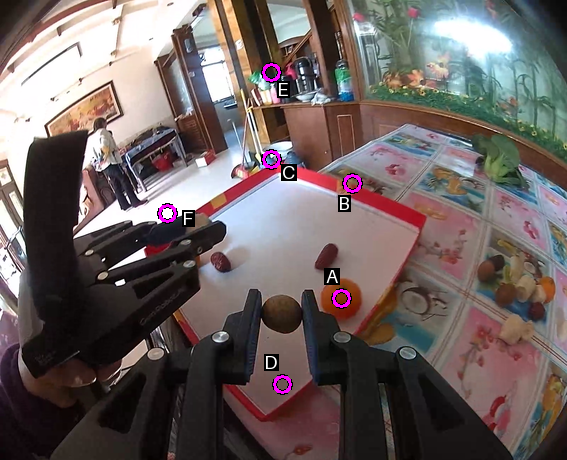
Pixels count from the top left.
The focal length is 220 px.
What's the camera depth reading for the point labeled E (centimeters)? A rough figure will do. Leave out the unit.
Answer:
162
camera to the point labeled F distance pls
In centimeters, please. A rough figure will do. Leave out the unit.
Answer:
208
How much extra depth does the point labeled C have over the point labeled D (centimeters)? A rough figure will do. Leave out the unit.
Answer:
150
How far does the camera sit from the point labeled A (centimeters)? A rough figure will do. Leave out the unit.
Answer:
16
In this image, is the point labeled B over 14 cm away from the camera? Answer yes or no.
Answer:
Yes
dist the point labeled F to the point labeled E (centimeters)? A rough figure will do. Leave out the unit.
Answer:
178
